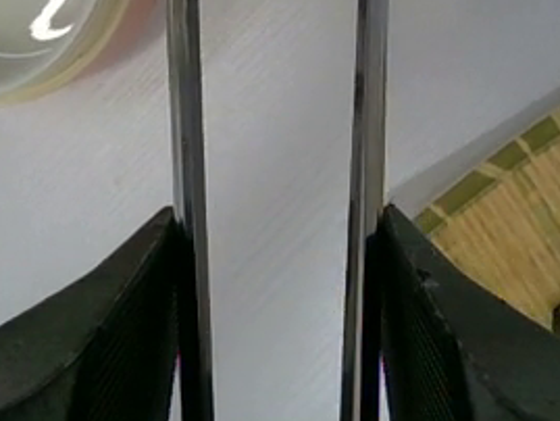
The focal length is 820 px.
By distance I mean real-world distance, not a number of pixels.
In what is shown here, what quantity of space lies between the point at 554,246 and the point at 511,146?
0.137 feet

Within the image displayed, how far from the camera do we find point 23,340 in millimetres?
89

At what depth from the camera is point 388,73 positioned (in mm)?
298

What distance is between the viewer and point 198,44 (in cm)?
30.5

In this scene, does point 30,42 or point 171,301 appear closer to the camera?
point 171,301

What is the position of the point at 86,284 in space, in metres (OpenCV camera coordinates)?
(-0.025, 0.009, 0.108)

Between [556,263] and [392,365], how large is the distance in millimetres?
197

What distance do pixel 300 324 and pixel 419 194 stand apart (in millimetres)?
70

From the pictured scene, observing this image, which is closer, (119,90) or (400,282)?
(400,282)

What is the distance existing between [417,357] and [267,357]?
23.9 cm

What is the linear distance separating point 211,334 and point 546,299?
5.13 inches

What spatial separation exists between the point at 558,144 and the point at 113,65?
16.9 centimetres

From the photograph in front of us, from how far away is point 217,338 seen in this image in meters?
0.336

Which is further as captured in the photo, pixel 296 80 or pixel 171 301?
pixel 296 80

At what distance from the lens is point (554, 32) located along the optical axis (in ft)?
0.937

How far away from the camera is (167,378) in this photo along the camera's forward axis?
4.69 inches

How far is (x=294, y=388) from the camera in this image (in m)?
0.337

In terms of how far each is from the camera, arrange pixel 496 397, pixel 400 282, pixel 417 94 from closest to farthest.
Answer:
pixel 496 397 < pixel 400 282 < pixel 417 94

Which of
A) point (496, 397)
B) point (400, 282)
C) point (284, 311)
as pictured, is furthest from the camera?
point (284, 311)

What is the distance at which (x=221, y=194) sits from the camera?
0.320 meters

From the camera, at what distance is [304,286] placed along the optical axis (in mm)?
325

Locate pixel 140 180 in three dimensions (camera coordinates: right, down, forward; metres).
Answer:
(-0.055, -0.012, 0.323)

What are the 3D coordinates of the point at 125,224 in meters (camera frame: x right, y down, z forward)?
(-0.061, 0.005, 0.329)
